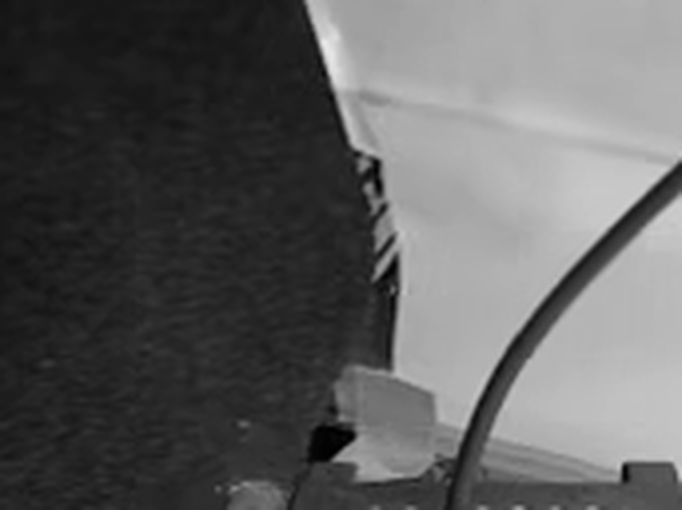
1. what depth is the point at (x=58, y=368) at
426 millimetres
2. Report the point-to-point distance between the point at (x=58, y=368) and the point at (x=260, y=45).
187 millimetres
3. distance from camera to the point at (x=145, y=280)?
475 millimetres
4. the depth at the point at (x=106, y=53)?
481 millimetres
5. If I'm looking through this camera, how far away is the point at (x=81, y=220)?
453 millimetres
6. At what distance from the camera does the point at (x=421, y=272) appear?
613 millimetres
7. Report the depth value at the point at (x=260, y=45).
544 millimetres
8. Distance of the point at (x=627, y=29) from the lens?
464 millimetres
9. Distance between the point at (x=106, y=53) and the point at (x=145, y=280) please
88 millimetres
